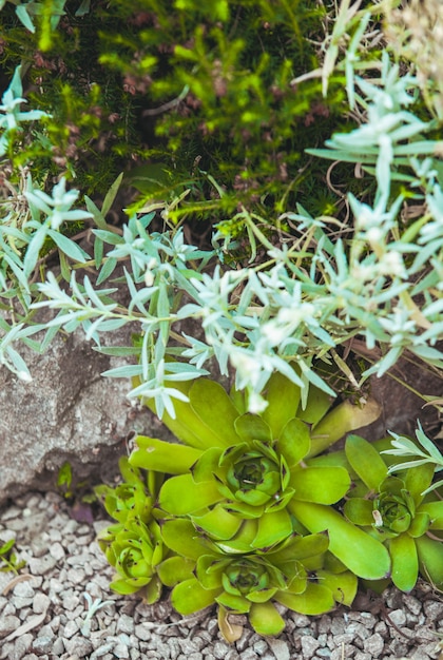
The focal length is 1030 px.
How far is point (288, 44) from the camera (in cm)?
48.6
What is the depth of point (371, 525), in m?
0.557
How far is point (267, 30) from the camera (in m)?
0.480
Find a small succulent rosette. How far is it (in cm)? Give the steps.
Location: (253, 578)
Opposite edges: (158, 567), (354, 588)
Apparent span = √((354 − 158)² + (588 − 567)²) = 197 px
True span ≈ 10.5 cm
Depth = focal length × true span / apparent span = 1030 × 10.5 / 197 = 54.9 cm
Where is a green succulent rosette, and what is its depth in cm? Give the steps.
Location: (248, 459)
Opposite edges: (134, 465), (372, 416)
Apparent span = √((372 − 134)² + (465 − 416)²) = 243 px
True span ≈ 13.2 cm
Depth = focal length × true span / apparent span = 1030 × 13.2 / 243 = 56.0 cm
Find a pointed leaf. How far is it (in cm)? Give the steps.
Location: (345, 540)
Opposite edges: (293, 499), (387, 574)
Apparent span = √((387 − 293)² + (574 − 499)²) = 120 px
True span ≈ 6.4 cm
Depth = focal length × true span / apparent span = 1030 × 6.4 / 120 = 54.9 cm
